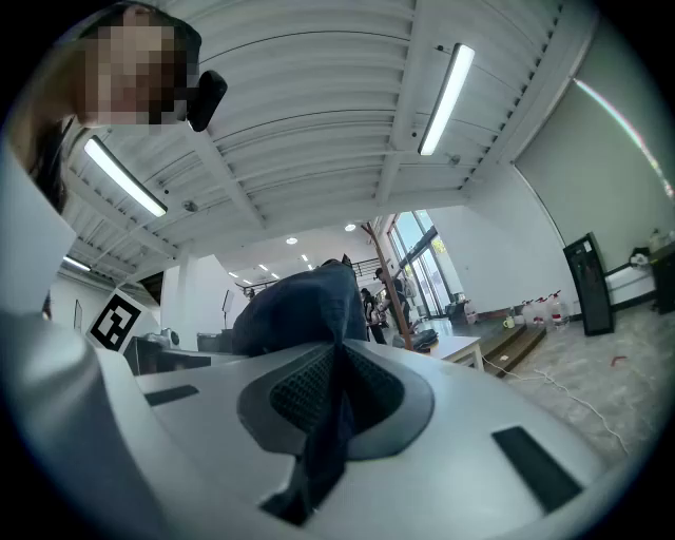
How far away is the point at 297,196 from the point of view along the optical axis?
2191 millimetres

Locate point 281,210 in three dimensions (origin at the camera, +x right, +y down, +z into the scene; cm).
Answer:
(-93.2, -86.6, 236.5)

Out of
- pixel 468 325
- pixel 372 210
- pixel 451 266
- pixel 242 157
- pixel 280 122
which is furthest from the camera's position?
pixel 451 266

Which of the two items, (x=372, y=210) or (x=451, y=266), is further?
(x=451, y=266)

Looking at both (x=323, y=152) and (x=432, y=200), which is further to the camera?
(x=432, y=200)

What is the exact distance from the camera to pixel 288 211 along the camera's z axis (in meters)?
2.440

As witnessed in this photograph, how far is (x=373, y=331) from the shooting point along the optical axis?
153.98 inches

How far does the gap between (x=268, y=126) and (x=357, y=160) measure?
111.4cm

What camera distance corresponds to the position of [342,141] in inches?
61.15

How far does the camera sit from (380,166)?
6.370ft

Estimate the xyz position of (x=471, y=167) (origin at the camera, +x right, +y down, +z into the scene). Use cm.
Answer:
(234.0, -173.9, 207.3)

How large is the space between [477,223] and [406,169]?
75.93 inches

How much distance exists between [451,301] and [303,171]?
508.5 cm

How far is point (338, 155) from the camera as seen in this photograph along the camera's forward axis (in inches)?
58.95

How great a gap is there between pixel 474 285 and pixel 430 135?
3.257m

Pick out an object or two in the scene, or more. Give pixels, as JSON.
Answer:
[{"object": "cloth", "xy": [335, 412]}]

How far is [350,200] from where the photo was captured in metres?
2.532

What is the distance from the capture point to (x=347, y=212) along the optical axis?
2492mm
